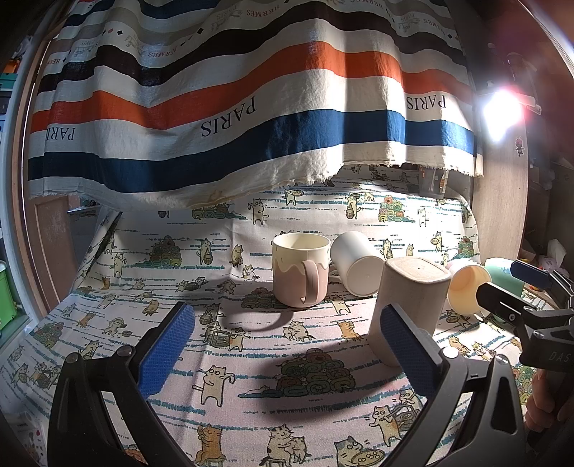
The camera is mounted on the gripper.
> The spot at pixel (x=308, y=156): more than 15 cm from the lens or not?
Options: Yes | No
Yes
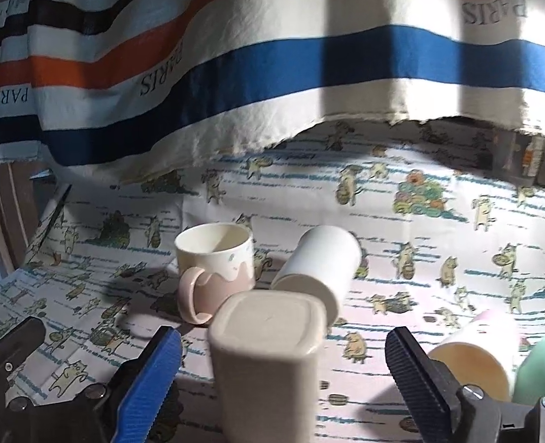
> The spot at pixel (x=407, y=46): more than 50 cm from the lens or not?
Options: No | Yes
No
